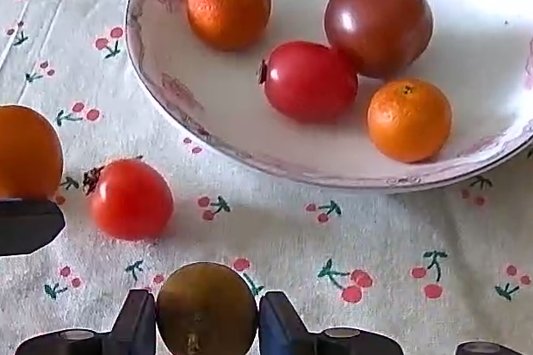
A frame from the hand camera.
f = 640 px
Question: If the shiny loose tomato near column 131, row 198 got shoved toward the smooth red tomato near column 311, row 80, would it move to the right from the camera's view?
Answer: Yes

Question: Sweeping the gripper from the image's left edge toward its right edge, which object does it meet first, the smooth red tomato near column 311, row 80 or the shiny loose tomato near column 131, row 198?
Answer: The shiny loose tomato

